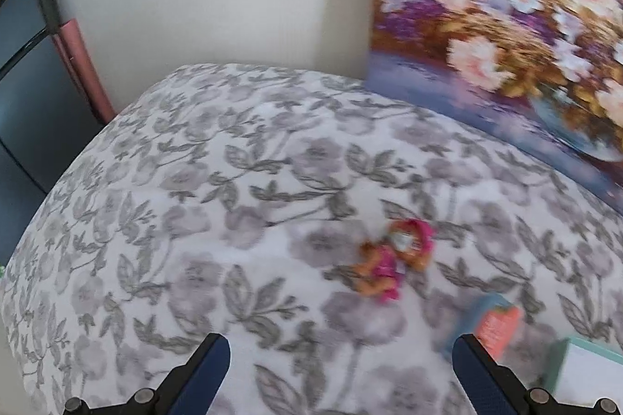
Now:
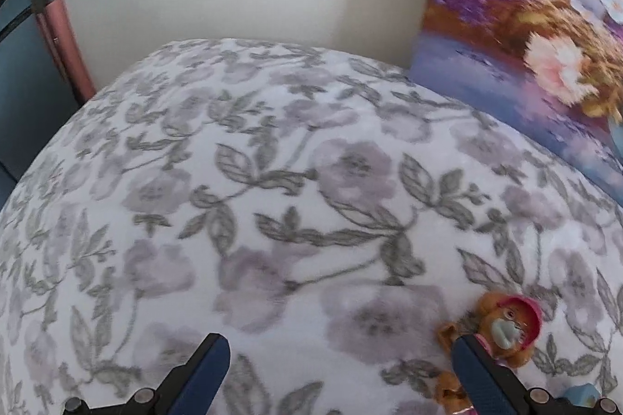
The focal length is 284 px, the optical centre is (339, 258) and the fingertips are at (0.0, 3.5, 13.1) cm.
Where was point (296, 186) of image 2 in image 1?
[276, 168]
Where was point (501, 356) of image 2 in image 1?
[404, 261]
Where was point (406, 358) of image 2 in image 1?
[338, 264]
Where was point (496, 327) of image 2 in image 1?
[392, 237]
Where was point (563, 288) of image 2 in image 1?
[475, 226]
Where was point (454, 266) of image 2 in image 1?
[376, 210]
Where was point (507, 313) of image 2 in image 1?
[405, 231]
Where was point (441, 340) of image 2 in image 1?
[363, 253]
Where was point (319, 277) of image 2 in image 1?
[287, 218]
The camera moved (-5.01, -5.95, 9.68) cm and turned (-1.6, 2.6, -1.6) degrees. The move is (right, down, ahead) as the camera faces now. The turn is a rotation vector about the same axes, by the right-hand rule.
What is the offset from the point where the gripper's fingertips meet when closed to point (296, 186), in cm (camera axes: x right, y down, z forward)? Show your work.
In image 1: (276, 168)
Lens distortion: too large to triangulate
Depth by eye ≈ 20.2 cm
Right of the camera = (x - centre x) * depth / focal length = (296 - 339) * 20.2 / 284 = -3.1 cm
Down from the camera = (y - centre y) * depth / focal length = (186 - 258) * 20.2 / 284 = -5.1 cm
From the fingertips = (right, down, depth) - fingertips = (-3.1, -5.1, 20.2) - (0.0, 3.5, 13.1) = (-3.1, -8.6, 7.1) cm
Between the fingers? no
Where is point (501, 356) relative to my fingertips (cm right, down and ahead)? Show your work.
In image 1: (404, 261)
Lens distortion: too large to triangulate
Depth by eye ≈ 13.2 cm
Right of the camera ≈ 9.1 cm
Down from the camera ≈ 5.5 cm
From the fingertips = (right, down, depth) - fingertips = (9.1, 5.5, 13.2) - (0.0, 3.5, 13.1) = (9.1, 2.0, 0.1) cm
Between the fingers? no
